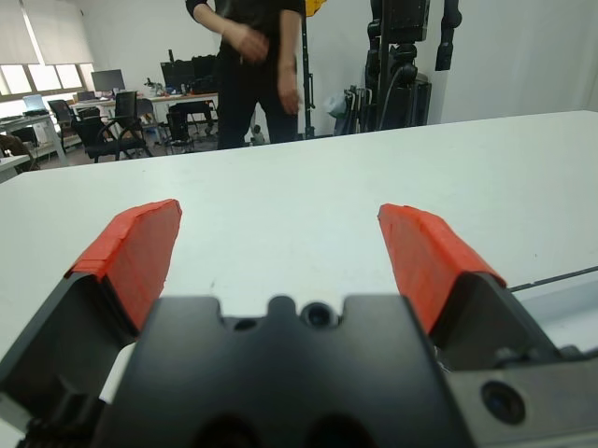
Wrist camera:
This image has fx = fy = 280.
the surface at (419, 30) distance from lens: 146 cm
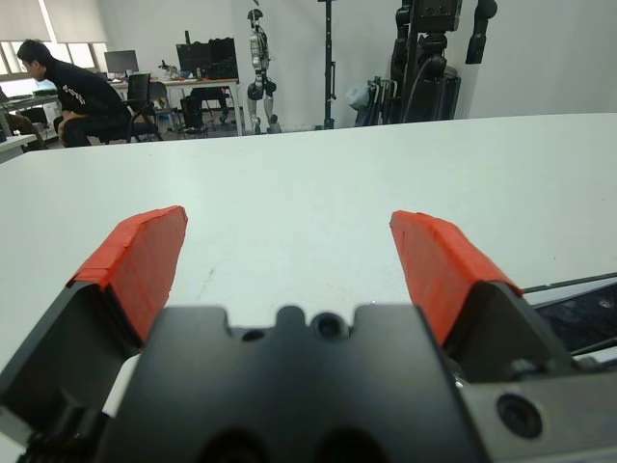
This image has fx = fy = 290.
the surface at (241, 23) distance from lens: 256 cm
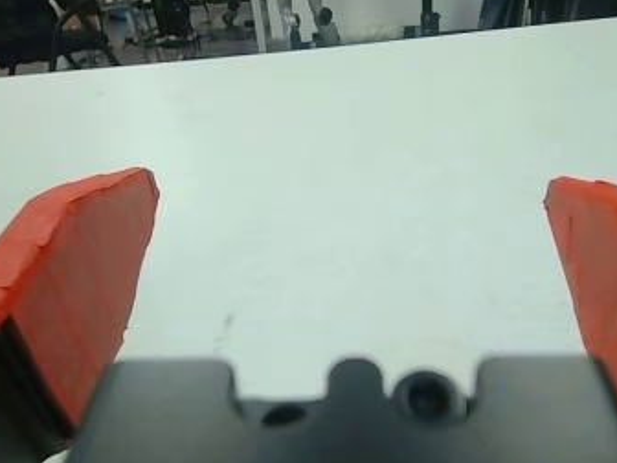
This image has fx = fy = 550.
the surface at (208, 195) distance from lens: 34 cm
